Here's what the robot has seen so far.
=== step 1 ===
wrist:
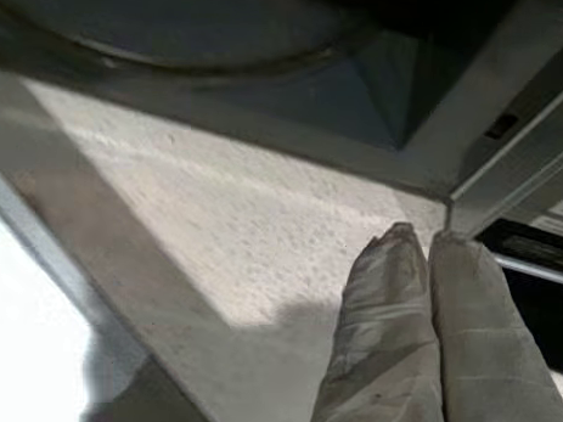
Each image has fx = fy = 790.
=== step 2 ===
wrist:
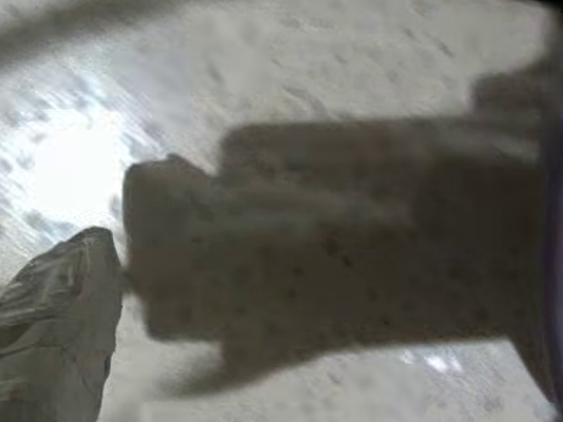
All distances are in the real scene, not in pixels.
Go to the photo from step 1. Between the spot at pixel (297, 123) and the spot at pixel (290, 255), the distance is 7.6 cm.
